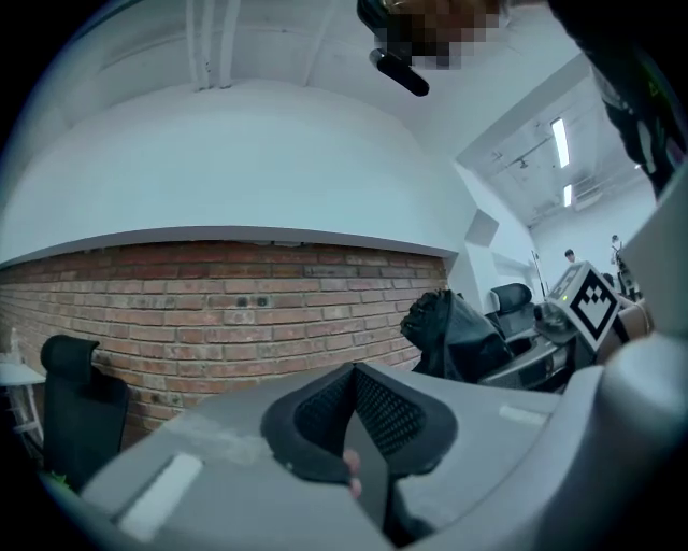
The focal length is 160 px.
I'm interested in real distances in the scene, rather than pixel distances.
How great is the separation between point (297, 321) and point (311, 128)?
993mm

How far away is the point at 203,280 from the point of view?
18.58 inches

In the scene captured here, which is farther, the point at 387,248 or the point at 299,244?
the point at 387,248

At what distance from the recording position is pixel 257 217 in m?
0.470

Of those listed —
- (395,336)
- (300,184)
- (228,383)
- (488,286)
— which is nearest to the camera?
(228,383)

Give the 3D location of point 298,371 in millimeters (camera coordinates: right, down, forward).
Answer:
(-171, 335, 514)

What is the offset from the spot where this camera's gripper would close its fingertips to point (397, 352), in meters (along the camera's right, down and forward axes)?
(0.222, 0.288, 0.569)

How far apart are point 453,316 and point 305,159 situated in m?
0.780

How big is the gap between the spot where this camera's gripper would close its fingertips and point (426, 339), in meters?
0.118

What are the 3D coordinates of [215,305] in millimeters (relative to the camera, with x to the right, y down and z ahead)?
(-456, 97, 470)

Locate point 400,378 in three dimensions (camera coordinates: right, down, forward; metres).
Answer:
(0.031, 0.058, 0.082)

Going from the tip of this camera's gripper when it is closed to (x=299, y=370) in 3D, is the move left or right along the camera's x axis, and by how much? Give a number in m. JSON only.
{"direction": "left", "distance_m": 0.175}

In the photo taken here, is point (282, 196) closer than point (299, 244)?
Yes

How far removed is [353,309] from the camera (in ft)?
2.167

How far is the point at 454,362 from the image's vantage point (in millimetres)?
145

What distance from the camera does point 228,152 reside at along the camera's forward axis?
1.587ft

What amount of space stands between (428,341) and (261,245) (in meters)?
0.629

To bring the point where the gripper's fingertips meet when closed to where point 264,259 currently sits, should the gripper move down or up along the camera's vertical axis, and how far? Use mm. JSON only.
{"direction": "up", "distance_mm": 120}

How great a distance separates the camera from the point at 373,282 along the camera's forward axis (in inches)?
28.91

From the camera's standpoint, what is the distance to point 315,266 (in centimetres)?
65.2

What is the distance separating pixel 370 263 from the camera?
2.480 ft

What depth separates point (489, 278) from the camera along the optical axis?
853mm

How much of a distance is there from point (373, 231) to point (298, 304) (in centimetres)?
40.8

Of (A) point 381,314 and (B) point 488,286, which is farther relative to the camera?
(B) point 488,286

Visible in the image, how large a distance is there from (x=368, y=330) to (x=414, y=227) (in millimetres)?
538

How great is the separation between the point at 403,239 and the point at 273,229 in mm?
533

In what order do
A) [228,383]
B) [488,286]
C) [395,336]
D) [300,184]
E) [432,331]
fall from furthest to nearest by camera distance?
[488,286], [395,336], [300,184], [228,383], [432,331]
